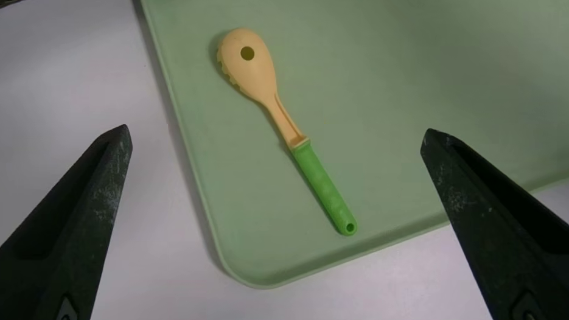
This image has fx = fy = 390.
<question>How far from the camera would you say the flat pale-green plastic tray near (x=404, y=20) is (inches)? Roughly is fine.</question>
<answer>Close to 13 in.</answer>
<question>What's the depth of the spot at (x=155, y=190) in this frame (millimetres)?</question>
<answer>275 mm.</answer>
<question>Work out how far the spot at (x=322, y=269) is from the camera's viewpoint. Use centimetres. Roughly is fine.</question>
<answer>Its depth is about 28 cm.</answer>
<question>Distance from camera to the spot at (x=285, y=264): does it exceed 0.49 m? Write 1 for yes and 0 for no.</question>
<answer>0</answer>
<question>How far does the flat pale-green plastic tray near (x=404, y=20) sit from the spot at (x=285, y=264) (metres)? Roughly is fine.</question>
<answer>About 0.22 m apart.</answer>
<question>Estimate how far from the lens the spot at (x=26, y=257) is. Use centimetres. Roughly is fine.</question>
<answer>It's about 7 cm away.</answer>
